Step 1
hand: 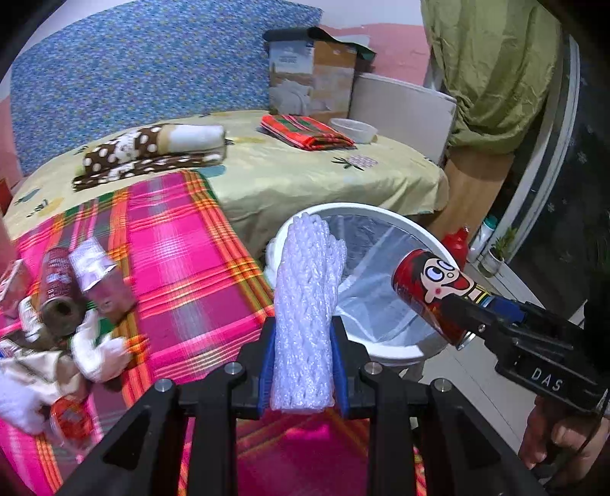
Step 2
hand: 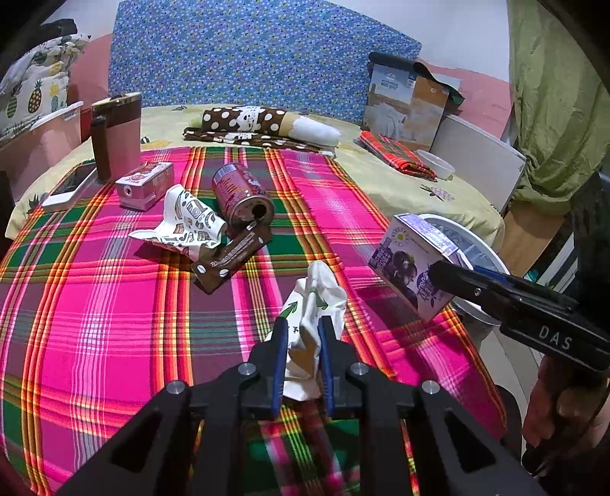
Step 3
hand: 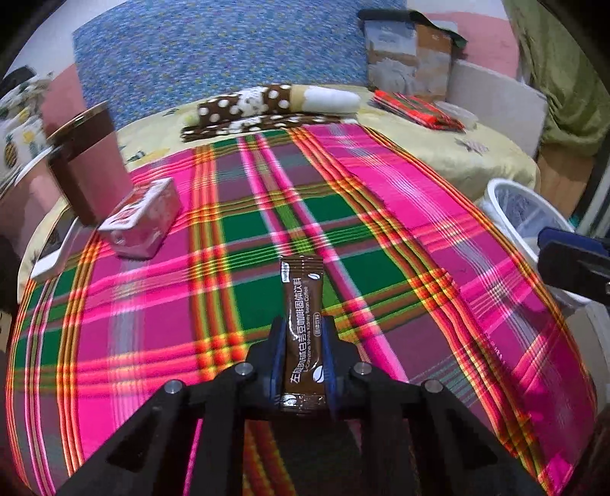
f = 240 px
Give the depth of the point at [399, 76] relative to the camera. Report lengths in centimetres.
Roughly 81.9 centimetres
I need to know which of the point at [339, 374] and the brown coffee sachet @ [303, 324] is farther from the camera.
The brown coffee sachet @ [303, 324]
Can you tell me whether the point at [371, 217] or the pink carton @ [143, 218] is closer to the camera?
The pink carton @ [143, 218]
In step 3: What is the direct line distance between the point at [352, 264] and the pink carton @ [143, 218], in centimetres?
Roughly 16.2 centimetres
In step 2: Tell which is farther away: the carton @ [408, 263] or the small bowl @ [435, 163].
The small bowl
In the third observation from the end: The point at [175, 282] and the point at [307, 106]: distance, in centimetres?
Roughly 108.7 centimetres
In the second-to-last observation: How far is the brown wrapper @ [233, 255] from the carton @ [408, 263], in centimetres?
Roughly 14.3 centimetres
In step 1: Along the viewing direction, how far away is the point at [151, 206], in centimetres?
Roughly 28.3 centimetres
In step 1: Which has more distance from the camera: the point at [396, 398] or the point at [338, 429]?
The point at [338, 429]
